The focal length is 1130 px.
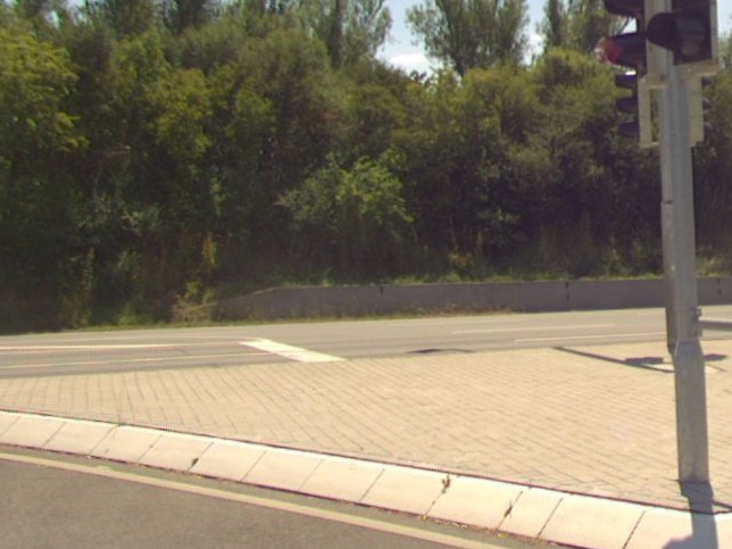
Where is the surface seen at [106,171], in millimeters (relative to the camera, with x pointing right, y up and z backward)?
(-6558, 2651, -31543)

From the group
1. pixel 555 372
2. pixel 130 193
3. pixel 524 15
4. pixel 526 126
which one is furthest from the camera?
pixel 524 15

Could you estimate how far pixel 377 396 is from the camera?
938 cm

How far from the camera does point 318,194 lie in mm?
31752

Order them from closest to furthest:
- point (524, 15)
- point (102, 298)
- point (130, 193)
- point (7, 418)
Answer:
1. point (7, 418)
2. point (102, 298)
3. point (130, 193)
4. point (524, 15)

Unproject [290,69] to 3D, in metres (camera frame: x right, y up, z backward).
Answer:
(-2.03, 5.67, -33.18)

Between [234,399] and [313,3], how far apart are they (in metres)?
35.5

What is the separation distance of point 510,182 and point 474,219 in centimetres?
165

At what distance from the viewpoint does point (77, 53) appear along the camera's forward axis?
30735 millimetres

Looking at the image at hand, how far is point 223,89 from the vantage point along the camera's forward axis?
3350 cm

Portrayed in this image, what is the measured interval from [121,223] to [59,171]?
4.17m

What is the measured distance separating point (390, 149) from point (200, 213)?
5.40 metres

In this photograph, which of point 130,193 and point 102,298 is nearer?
point 102,298

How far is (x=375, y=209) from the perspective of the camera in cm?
3164

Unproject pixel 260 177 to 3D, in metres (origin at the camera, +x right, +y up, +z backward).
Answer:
(-2.83, 2.67, -33.13)

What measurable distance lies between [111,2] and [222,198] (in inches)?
447

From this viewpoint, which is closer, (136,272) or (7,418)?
(7,418)

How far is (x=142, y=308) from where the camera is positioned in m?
29.5

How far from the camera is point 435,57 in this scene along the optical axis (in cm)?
4593

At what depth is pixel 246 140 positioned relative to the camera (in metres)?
32.2

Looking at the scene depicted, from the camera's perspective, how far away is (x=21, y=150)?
1166 inches

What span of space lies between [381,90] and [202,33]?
5598mm

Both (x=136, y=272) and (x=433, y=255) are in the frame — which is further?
(x=433, y=255)
